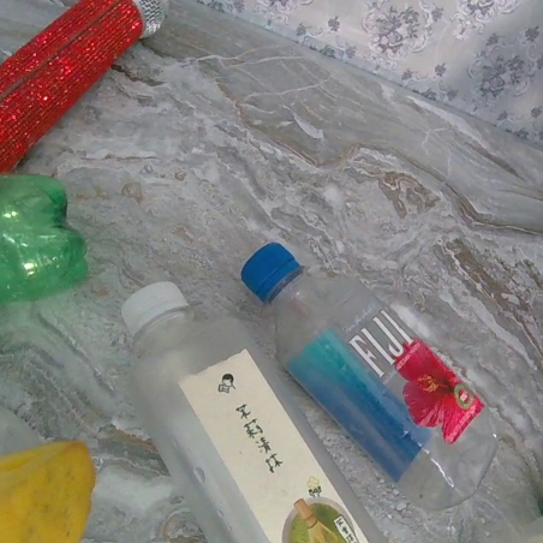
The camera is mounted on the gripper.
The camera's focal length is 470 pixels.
in-plane offset from the gripper's centerline to the white-capped bottle at 278,511 - Left: 0.018 meters, then down: 0.082 meters
the green bottle at 3,245 distance from fingertips - 0.186 meters
TCP advance needed to reach the blue-labelled bottle at 344,342 - 0.129 meters
forward TCP travel left to the white-capped bottle at 278,511 - 0.056 meters
the blue cap L/R of the fingertips - Left
the blue-labelled bottle at 344,342 horizontal offset from tool tip - Right: 0.009 meters
the blue cap approach depth from the jaw tips - 0.165 meters
